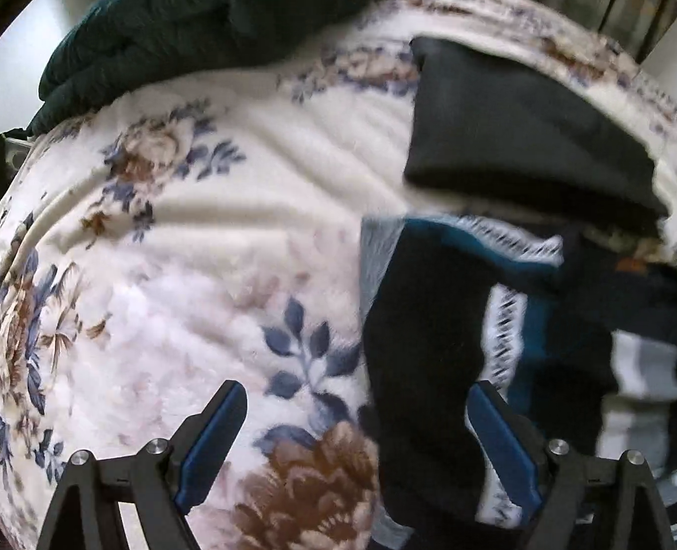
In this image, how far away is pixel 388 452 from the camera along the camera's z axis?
0.149 m

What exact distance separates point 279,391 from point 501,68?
0.417 metres

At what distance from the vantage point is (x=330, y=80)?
0.981 ft

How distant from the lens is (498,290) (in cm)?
18.2

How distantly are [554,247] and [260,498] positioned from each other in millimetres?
265

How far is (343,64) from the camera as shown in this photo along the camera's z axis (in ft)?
1.032

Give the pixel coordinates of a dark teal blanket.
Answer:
[214,15]

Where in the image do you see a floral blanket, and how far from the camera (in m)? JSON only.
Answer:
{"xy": [179, 259], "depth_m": 0.213}

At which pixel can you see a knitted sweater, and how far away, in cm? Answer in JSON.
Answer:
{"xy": [428, 333], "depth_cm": 17.2}

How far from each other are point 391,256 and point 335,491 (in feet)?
0.487

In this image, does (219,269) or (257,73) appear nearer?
(219,269)

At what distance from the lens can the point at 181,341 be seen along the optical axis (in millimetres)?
187

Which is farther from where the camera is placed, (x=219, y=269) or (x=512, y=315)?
(x=219, y=269)

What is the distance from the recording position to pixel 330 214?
222 millimetres

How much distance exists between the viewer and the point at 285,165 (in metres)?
0.245

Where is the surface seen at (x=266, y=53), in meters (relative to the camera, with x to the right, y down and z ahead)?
(-0.093, -0.280, 0.301)

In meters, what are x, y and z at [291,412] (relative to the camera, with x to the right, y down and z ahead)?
(-0.028, 0.080, 0.165)

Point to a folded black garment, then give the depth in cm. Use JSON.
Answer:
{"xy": [517, 124], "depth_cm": 22.7}

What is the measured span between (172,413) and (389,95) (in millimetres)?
346

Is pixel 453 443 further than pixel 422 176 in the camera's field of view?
No

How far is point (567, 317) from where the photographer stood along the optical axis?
172mm
